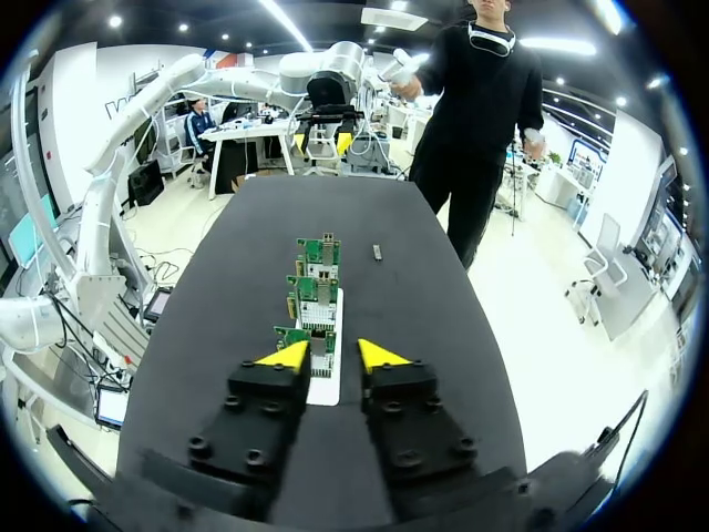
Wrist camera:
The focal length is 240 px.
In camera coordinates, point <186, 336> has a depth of 35 centimetres.
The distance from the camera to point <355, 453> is 24 centimetres.
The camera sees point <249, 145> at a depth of 226 centimetres.
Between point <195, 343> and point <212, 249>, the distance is 27 centimetres.
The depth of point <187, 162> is 285 centimetres.
